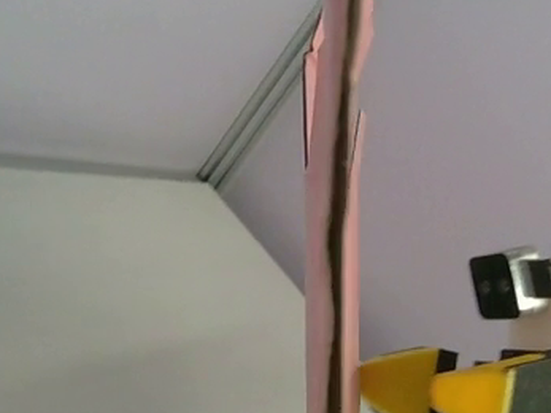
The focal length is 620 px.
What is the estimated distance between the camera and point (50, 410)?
465 mm

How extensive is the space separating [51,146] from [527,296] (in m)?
0.613

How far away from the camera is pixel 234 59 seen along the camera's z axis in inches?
34.41

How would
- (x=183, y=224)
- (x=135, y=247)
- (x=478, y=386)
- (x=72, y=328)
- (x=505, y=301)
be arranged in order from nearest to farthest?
(x=478, y=386) → (x=505, y=301) → (x=72, y=328) → (x=135, y=247) → (x=183, y=224)

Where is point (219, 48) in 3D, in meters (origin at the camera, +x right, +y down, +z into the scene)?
(-0.071, -0.207, 0.840)

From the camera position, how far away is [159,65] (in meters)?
0.798

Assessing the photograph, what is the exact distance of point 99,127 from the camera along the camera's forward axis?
0.812 meters

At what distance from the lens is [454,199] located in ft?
2.584

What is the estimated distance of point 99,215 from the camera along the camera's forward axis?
27.80 inches

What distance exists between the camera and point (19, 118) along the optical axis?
0.721m

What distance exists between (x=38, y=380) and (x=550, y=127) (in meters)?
0.601

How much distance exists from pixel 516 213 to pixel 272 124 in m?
0.393

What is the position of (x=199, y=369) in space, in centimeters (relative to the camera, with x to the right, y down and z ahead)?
(-7.2, 15.6, 59.6)

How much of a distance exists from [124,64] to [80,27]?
0.083m

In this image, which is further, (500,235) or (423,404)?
(500,235)

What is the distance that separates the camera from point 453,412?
11.12 inches

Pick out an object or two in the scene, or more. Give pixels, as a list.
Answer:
- paper box [332,208]

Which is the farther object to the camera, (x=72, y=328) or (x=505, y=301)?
(x=72, y=328)
